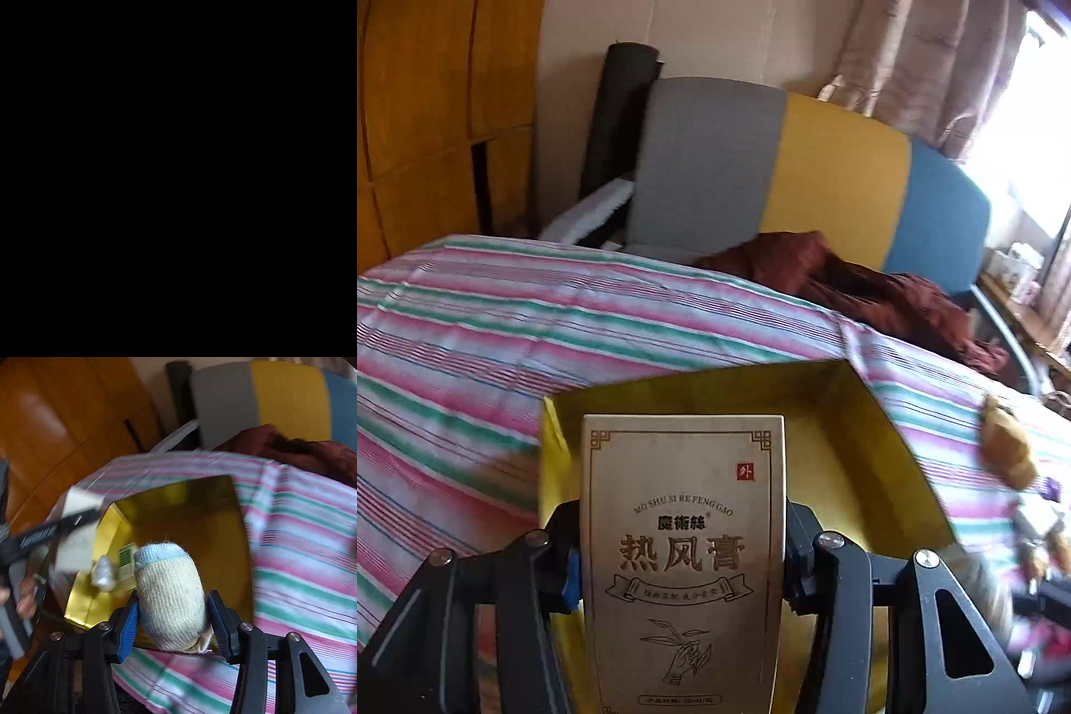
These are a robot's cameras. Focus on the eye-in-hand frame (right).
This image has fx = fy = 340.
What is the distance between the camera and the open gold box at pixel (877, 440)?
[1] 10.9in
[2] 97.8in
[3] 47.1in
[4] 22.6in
[1]
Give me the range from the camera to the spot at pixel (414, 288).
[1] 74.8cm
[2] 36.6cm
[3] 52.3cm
[2]
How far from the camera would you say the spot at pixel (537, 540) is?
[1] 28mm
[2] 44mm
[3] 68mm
[3]
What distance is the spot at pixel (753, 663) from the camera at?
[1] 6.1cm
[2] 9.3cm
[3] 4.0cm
[1]
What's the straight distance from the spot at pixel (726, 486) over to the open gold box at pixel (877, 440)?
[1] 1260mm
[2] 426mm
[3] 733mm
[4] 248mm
[4]
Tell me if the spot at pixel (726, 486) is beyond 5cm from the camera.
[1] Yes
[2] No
[1]
